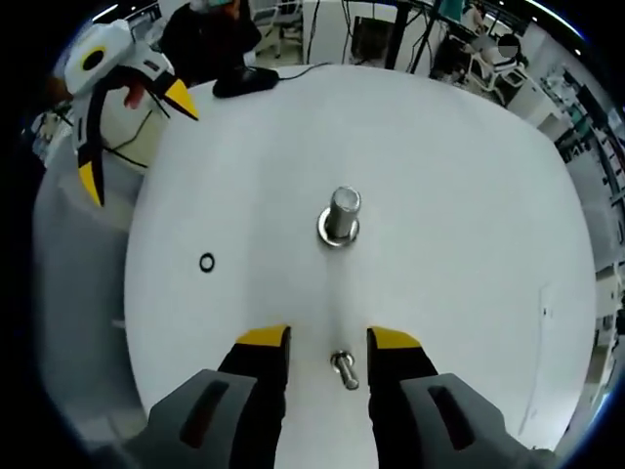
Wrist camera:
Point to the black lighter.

I don't see any black lighter in this image.

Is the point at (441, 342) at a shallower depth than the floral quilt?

I can't find the floral quilt in this picture.

How far is it from the point at (381, 174) over to the point at (272, 191)? Answer in a sentence.

A string stretched from the point at (381, 174) to the point at (272, 191) would measure 12 cm.

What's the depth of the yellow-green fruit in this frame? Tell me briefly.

The camera can't see the yellow-green fruit from here.

Find the small bolt and give the pixel.

(344, 369)

